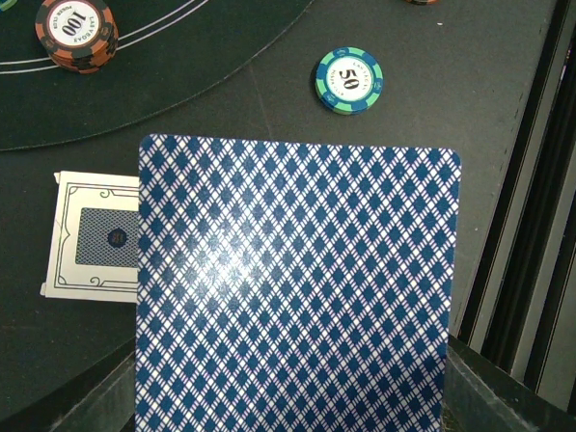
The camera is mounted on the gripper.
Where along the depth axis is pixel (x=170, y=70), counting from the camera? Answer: 22.0 cm.
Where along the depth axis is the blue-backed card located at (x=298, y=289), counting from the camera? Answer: 7.1 cm.
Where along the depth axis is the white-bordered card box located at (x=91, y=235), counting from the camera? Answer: 19.0 cm.
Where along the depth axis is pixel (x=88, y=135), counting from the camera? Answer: 21.2 cm.
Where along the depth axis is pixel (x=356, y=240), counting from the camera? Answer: 7.1 cm.
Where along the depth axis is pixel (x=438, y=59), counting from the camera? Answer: 23.5 cm.
